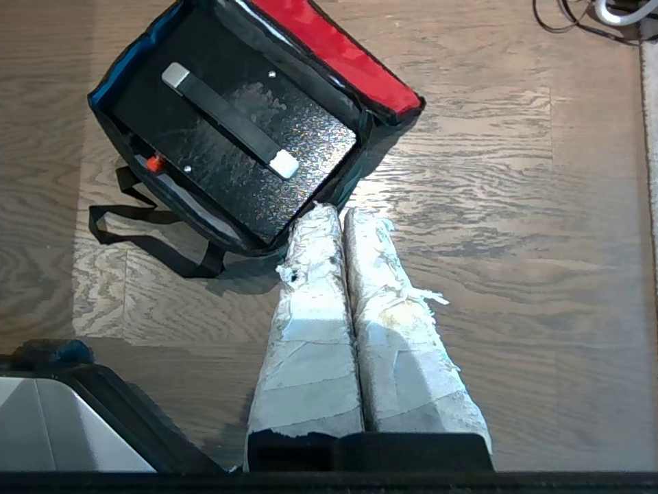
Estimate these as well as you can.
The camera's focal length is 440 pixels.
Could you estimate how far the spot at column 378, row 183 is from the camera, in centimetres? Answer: 65.0 centimetres
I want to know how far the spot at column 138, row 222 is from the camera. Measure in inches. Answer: 24.7 inches
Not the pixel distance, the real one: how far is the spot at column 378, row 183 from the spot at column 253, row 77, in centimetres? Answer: 23.7 centimetres
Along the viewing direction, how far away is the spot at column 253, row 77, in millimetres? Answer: 513 millimetres
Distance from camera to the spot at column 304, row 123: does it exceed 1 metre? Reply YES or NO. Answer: NO
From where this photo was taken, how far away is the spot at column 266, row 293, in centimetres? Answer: 62.6 centimetres
